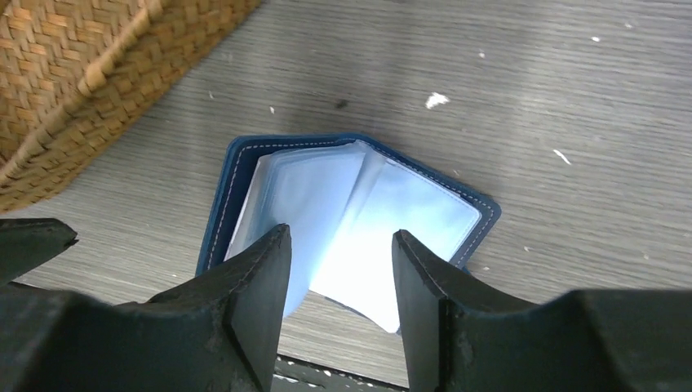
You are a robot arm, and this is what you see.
- Estimate the distance that separates the card holder near column 351, row 204 and pixel column 500, row 229. Report lengths in m. No need to be exact.
- 0.08 meters
- Estimate the distance that separates pixel column 547, row 323 and pixel column 421, row 359. Report lengths in m. No need to be exact.
- 0.06 meters
- Estimate the distance that separates pixel column 299, row 60 and pixel column 199, row 158. Report lengths in m. No need to be exact.
- 0.08 meters
- Estimate the distance that separates pixel column 232, row 93 and pixel column 303, row 181. Report lengths in m. No need to be exact.
- 0.08 meters
- Estimate how far from the lens the card holder near column 351, row 204 is. Report lengths in m. No need to be exact.
- 0.19 meters
- How far away does pixel column 547, row 323 sit from the point where this was shot? Report lengths in m. No need to be exact.
- 0.04 meters
- From the camera, how far is pixel column 421, row 359? Report lengths in m. No need to be exact.
- 0.09 meters
